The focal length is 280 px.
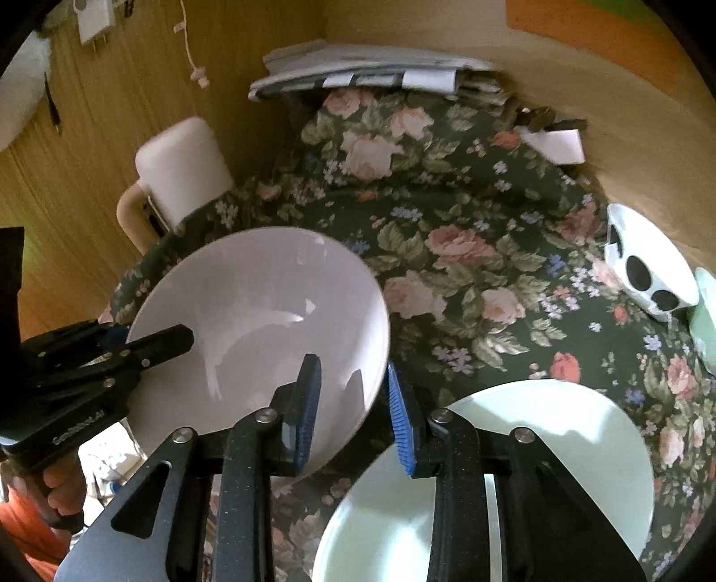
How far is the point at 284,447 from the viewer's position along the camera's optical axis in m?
0.07

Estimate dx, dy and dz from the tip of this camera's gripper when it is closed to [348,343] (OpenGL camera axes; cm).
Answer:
(-0.1, 1.3, -1.1)

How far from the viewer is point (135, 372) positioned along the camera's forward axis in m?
0.11

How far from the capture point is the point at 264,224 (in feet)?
0.88

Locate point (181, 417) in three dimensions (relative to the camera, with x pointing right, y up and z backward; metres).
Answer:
(-0.095, -0.068, -0.126)

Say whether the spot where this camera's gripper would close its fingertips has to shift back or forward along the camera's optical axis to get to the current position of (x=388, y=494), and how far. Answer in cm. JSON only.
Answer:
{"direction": "back", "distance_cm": 2.9}

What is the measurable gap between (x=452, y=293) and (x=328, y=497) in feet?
0.52

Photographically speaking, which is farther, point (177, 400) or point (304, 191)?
point (304, 191)

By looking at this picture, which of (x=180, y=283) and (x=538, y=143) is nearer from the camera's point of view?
(x=180, y=283)

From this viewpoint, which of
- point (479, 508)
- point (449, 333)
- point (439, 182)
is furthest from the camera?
point (439, 182)

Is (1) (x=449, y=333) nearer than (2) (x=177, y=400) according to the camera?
No

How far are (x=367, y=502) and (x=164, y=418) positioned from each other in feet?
0.37

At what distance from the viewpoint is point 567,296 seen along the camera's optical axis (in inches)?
6.76

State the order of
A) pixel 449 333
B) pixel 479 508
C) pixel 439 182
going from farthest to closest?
pixel 439 182 → pixel 449 333 → pixel 479 508

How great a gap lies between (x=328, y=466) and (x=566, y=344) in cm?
17.8

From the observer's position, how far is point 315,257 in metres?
0.15

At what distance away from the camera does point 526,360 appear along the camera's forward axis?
0.15 metres

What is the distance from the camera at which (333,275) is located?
151mm

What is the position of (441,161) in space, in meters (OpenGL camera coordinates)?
(0.079, 0.116, -0.209)

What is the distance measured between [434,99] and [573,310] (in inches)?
8.05

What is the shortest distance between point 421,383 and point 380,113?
216 millimetres

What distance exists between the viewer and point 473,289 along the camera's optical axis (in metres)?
0.19

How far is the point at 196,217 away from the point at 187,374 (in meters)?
0.14

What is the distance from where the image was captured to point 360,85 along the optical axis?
19.3cm

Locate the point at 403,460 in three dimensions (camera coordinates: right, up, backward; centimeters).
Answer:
(1.7, -5.1, -7.4)

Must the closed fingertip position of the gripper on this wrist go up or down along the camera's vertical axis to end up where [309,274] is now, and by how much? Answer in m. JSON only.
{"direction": "up", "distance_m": 0.050}

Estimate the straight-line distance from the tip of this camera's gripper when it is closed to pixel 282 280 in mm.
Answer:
72
